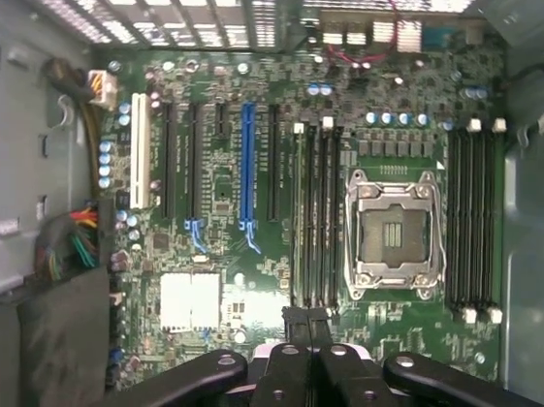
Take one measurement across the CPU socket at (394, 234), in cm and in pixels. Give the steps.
Physical size ≈ 8.3 cm
Edge pixels: (394, 183), (394, 288)
Apparent size = 288 - 183 = 105 px
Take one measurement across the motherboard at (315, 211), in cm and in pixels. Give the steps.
Physical size ≈ 30.5 cm
Edge pixels: (116, 216), (500, 208)
Apparent size = √((500 - 116)² + (216 - 208)²) = 384 px
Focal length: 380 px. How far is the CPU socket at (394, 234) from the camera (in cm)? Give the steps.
Distance = focal length · physical size / apparent size = 380 · 8.3 / 105 = 30.0 cm
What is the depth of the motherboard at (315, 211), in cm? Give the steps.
Distance = focal length · physical size / apparent size = 380 · 30.5 / 384 = 30.2 cm
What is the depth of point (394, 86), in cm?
30.6
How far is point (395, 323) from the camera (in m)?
0.306
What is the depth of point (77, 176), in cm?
27.8
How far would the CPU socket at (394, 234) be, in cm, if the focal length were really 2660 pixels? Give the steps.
Distance = focal length · physical size / apparent size = 2660 · 8.3 / 105 = 210.3 cm
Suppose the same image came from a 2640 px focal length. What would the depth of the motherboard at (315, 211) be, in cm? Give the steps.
Distance = focal length · physical size / apparent size = 2640 · 30.5 / 384 = 209.7 cm
